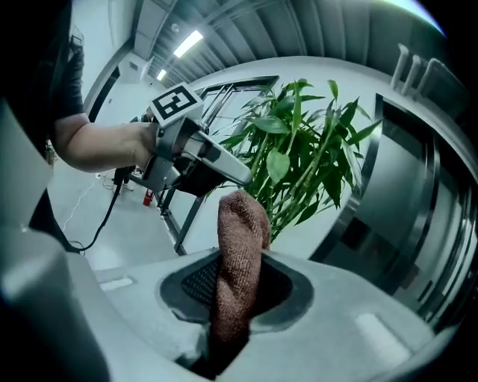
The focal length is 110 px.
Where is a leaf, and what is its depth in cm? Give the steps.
Location: (278, 162)
Opposite edges: (267, 160), (286, 173)
Size in pixels = √((286 - 267)² + (173 - 160)²) = 23 px
Actual size ≈ 5.7 cm
Depth = focal length · actual size / size in pixels = 110 · 5.7 / 23 = 27.3 cm
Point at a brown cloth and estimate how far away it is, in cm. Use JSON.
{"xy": [243, 221], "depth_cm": 9.1}
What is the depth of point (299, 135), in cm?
34.7
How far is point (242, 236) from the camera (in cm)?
8.1
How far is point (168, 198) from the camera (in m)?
1.797
